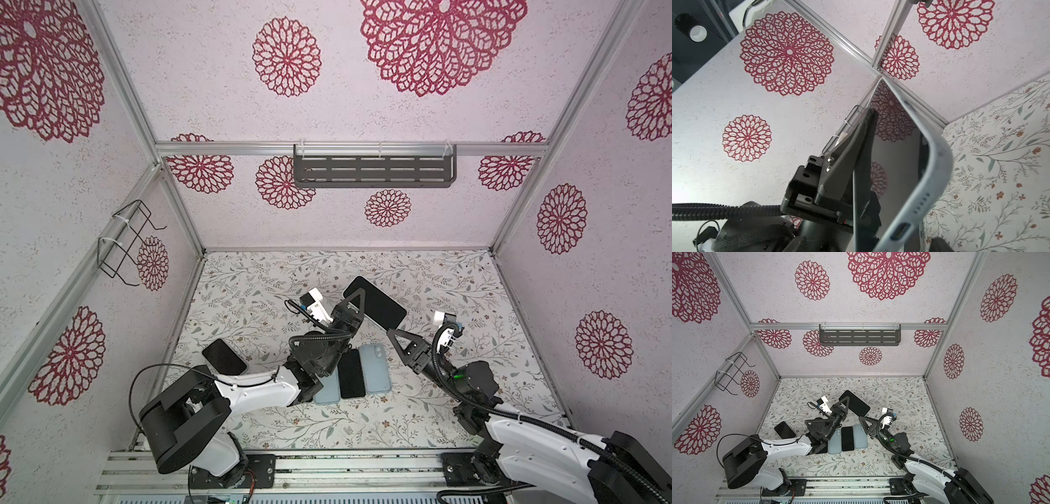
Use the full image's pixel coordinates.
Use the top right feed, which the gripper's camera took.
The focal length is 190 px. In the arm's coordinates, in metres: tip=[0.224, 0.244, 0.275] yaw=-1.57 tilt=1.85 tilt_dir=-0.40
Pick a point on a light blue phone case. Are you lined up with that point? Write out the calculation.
Light blue phone case: at (931, 177)
Going straight down, the gripper lands at: (866, 248)
Error right in the image ≈ 0.044 m
Error up in the image ≈ -0.028 m (measured parallel to the ground, though from here the point appears above the landing spot)
Image right, in the arm's axes = (cos(yaw), sin(yaw)) = (cos(-1.57), sin(-1.57)) = (0.001, -1.000)
Image up, in the arm's axes = (-sin(yaw), cos(yaw)) = (1.000, 0.001)
Move = error right × image right + error up × image up = 0.044 × (0.001, -1.000) + (-0.028) × (1.000, 0.001) = (-0.028, -0.044) m
Goal = tip + move = (0.224, 0.244) + (-0.028, -0.044) = (0.196, 0.200) m
Length of the move = √((-0.028)² + (-0.044)²) = 0.052 m
Lined up (within 0.02 m)? 0.052 ≥ 0.02, so no
